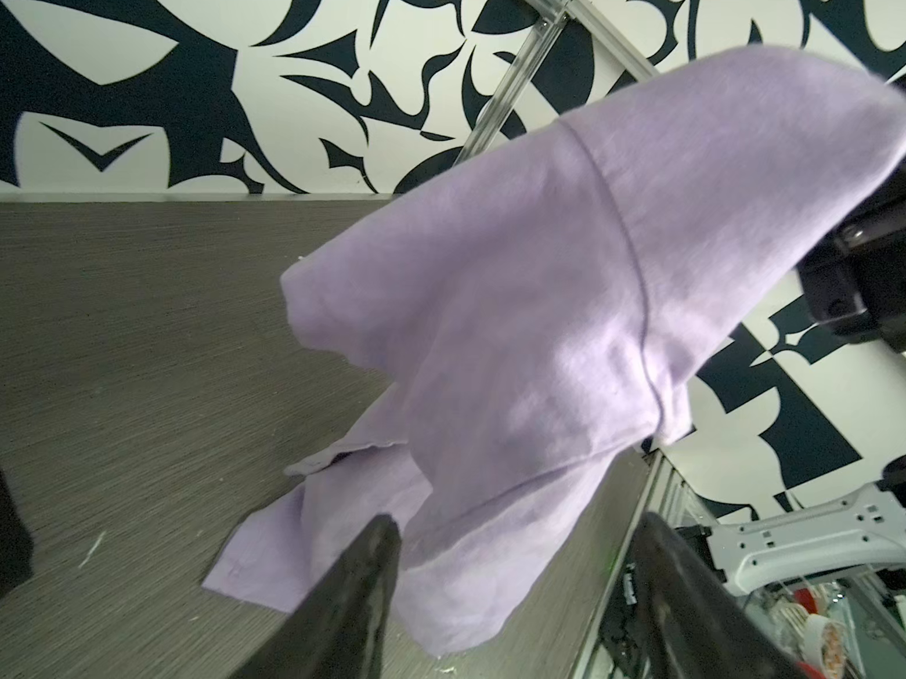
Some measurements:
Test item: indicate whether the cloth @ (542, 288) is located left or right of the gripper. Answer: Right.
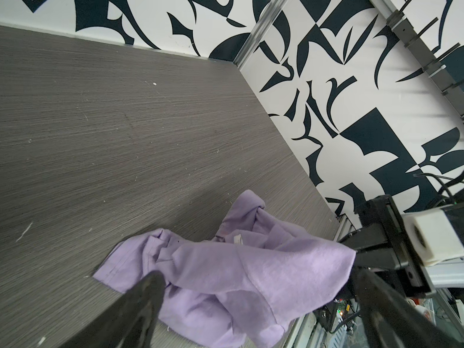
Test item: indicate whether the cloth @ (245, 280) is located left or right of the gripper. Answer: Left.
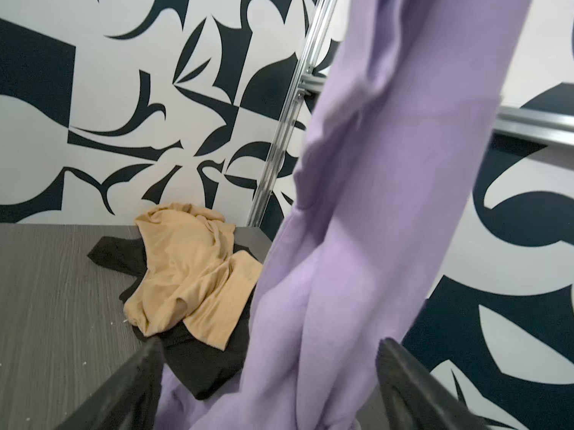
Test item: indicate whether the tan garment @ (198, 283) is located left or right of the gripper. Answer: Left.
